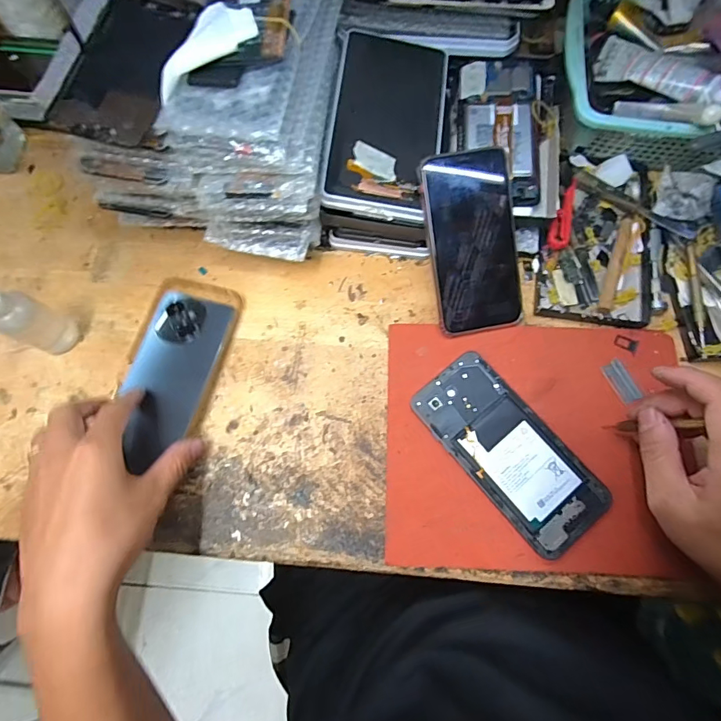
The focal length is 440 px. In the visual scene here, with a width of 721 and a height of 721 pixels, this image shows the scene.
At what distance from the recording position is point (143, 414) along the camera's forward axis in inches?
14.78

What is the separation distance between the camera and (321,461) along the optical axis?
1.228 feet

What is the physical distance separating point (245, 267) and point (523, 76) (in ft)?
1.04

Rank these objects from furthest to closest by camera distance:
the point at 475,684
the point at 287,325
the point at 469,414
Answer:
the point at 287,325
the point at 469,414
the point at 475,684

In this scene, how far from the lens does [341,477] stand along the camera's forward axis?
1.214 feet

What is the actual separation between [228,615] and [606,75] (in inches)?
44.57

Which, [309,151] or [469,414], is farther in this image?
[469,414]

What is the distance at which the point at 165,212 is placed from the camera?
385 millimetres

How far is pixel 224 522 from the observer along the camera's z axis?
35.9cm

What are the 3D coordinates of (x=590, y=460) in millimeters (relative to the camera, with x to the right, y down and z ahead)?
(188, 81, 361)

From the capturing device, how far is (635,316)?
395 mm

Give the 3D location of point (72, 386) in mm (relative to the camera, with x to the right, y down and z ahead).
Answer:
(-256, 23, 394)

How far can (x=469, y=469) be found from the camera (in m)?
0.36

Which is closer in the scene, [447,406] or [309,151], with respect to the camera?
[309,151]

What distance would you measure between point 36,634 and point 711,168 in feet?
2.08

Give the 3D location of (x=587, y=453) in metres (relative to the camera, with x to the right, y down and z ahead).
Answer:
(0.186, 0.076, 0.363)

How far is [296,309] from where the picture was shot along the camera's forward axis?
41.3 cm

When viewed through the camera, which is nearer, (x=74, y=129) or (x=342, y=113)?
(x=74, y=129)

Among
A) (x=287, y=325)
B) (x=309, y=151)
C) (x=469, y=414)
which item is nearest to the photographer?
(x=309, y=151)

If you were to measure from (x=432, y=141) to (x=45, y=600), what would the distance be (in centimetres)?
43.5

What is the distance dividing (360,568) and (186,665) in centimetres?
83.2

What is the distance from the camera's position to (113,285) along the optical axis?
16.50 inches

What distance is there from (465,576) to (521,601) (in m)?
0.04
